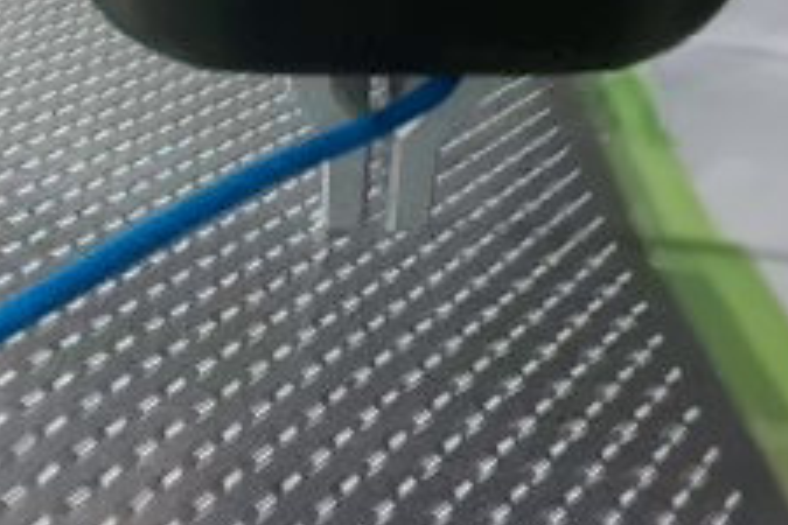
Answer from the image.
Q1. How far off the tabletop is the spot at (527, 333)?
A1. 0.0 cm

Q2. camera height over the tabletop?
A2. 28.4 cm

